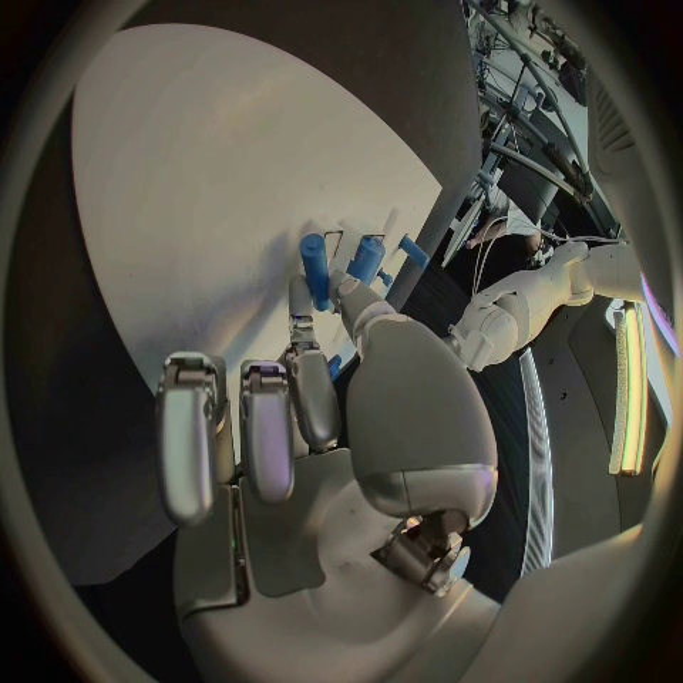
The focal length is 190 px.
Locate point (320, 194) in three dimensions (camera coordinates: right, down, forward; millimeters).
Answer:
(-9, -72, 105)

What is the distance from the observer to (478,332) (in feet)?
0.938

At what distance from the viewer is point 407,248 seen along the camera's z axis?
0.772 feet

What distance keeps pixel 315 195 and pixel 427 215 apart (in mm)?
270

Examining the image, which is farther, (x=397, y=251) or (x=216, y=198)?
(x=397, y=251)

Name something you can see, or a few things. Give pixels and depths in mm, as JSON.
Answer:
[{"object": "blue cylinder", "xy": [313, 268], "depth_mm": 110}]

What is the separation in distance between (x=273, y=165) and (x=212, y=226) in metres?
0.036

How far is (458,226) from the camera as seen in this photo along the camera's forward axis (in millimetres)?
1277

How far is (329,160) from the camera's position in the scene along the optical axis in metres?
0.092

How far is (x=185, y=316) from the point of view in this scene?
0.080m

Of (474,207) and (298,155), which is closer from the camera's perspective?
(298,155)

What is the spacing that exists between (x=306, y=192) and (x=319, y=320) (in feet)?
0.411

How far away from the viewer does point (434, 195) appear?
256 millimetres

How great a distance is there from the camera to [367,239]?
0.141 m

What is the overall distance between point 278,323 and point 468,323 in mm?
367

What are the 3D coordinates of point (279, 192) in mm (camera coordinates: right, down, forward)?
(-29, -60, 84)

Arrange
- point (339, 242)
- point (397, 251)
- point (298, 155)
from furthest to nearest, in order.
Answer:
point (397, 251), point (339, 242), point (298, 155)

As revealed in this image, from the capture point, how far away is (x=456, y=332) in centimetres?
37.1
